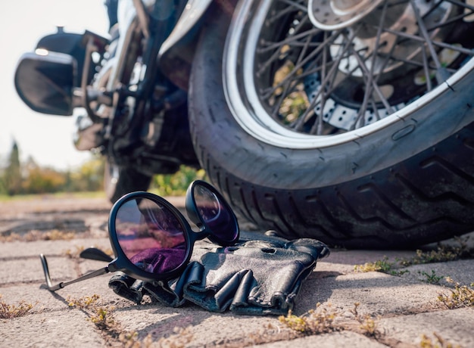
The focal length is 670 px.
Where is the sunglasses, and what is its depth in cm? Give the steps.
Position in the image: (160, 233)
Opposite edges: (45, 277), (230, 209)
Apparent size = √((230 - 45)² + (277 - 209)²) = 197 px
True size ≈ 15.0 cm
Depth = focal length × true size / apparent size = 670 × 15.0 / 197 = 51.0 cm
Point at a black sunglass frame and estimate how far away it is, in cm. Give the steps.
Position in the image: (188, 236)
Opposite edges: (47, 281), (230, 207)
Apparent size = √((230 - 47)² + (281 - 207)²) = 197 px
True size ≈ 14.6 cm
Depth = focal length × true size / apparent size = 670 × 14.6 / 197 = 49.7 cm
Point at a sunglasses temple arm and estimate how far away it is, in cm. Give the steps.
Position in the image: (72, 281)
Opposite edges: (45, 275), (110, 271)
Apparent size = √((110 - 45)² + (275 - 271)²) = 65 px
True size ≈ 4.6 cm
Depth = focal length × true size / apparent size = 670 × 4.6 / 65 = 47.4 cm
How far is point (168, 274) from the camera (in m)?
0.478
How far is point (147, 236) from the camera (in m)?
0.523
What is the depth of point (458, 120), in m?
0.529
